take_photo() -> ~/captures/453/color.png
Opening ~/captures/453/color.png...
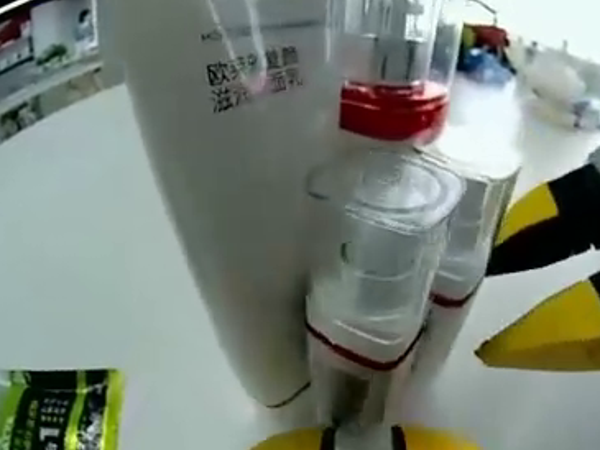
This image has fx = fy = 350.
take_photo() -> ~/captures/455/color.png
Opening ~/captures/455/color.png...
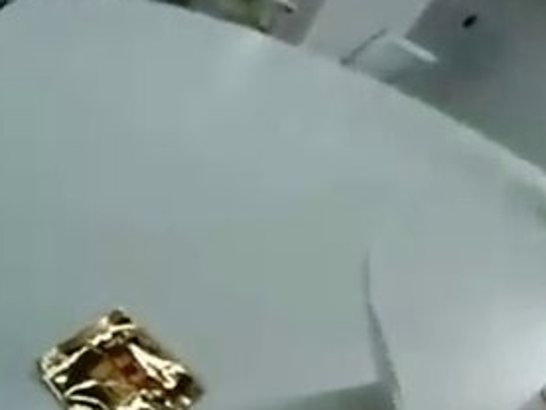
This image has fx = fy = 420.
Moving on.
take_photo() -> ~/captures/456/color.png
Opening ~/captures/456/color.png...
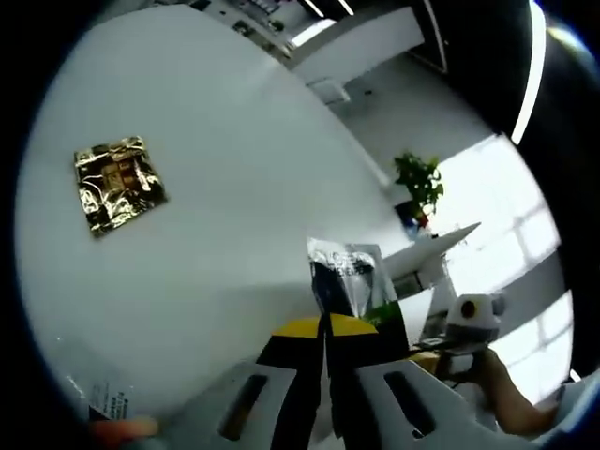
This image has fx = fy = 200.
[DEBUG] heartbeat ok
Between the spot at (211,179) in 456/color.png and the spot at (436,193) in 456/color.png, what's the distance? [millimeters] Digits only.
1118
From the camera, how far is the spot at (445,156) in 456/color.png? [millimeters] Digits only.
2120
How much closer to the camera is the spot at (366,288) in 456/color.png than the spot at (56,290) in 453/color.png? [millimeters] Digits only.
49
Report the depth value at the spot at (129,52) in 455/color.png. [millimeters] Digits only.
525
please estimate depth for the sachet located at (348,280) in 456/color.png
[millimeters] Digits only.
154
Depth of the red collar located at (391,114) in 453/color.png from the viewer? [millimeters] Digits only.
87
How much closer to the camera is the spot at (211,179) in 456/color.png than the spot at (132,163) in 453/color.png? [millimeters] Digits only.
230
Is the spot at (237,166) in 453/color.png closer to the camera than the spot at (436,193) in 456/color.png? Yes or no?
yes
